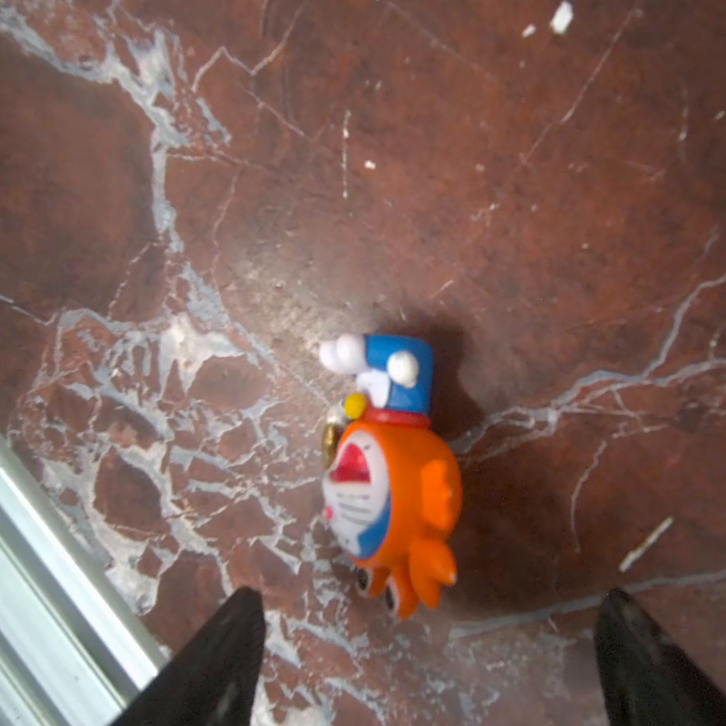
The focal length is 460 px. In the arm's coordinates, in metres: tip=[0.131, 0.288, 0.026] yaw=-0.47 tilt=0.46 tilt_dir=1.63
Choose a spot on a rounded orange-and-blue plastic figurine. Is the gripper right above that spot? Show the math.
Rounded orange-and-blue plastic figurine: pixel (393, 494)
Spot straight below the gripper: (418, 610)
Error right in the image ≈ -0.002 m
Error up in the image ≈ 0.026 m
Image right, in the arm's axes = (cos(yaw), sin(yaw)) = (cos(-0.47), sin(-0.47)) = (0.892, -0.453)
Image up, in the arm's axes = (-sin(yaw), cos(yaw)) = (0.453, 0.892)
Move = error right * image right + error up * image up = -0.002 * (0.892, -0.453) + 0.026 * (0.453, 0.892) = (0.010, 0.024) m
Goal = tip + move = (0.131, 0.288) + (0.010, 0.024) = (0.141, 0.312) m
Distance to move = sqrt(0.010^2 + 0.024^2) = 0.026 m
Lined up (within 0.02 m)? 0.026 >= 0.02, so no
